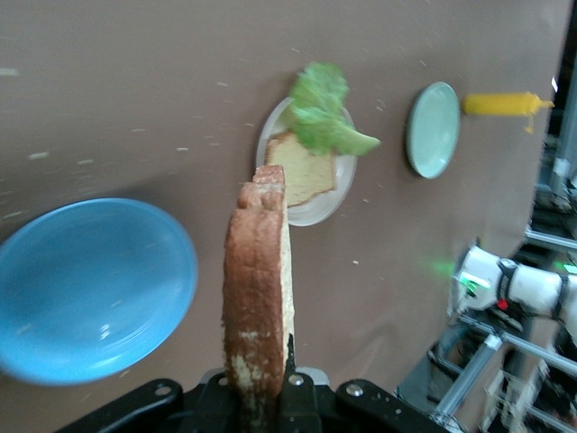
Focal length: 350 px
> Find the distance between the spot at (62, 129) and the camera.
The spot at (62, 129) has a depth from the camera of 32 cm.
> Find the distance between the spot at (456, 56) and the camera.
The spot at (456, 56) has a depth from the camera of 78 cm.
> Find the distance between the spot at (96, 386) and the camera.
The spot at (96, 386) has a depth from the camera of 40 cm.
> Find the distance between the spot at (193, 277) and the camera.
The spot at (193, 277) has a depth from the camera of 43 cm.
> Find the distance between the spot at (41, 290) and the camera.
The spot at (41, 290) has a depth from the camera of 34 cm.
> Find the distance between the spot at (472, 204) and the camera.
The spot at (472, 204) has a depth from the camera of 106 cm.
